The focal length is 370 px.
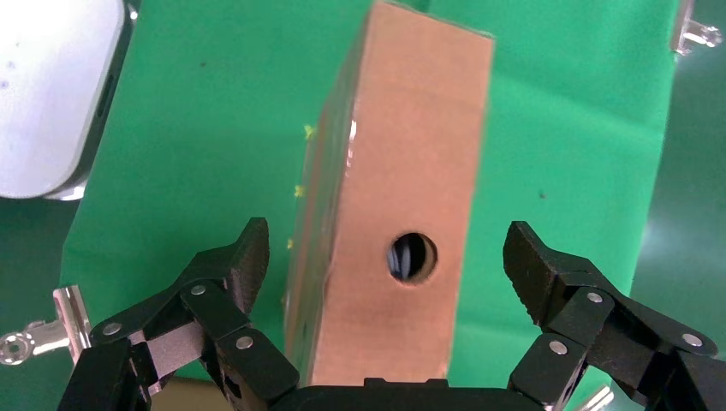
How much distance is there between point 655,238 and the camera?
1.476ft

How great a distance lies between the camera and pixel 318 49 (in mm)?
382

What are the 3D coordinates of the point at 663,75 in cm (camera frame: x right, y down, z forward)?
(36.3, -16.3, 45.1)

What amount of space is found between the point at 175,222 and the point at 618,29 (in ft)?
1.78

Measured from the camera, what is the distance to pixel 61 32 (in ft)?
1.13

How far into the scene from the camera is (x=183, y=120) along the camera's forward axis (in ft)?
1.18

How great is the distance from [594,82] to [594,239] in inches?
7.26

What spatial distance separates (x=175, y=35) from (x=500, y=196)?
0.38 meters

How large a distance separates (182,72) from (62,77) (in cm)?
10.5

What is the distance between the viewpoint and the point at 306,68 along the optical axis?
15.12 inches

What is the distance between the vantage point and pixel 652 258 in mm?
450

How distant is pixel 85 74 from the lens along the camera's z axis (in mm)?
345

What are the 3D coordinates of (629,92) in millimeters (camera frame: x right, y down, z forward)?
(316, -140, 443)

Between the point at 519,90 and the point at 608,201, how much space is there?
16.8 centimetres

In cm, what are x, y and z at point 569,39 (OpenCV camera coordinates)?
(24.1, -20.1, 43.7)

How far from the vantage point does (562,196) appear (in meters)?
0.43

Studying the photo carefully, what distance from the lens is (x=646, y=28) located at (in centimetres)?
44.9

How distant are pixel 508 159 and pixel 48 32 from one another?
18.72 inches
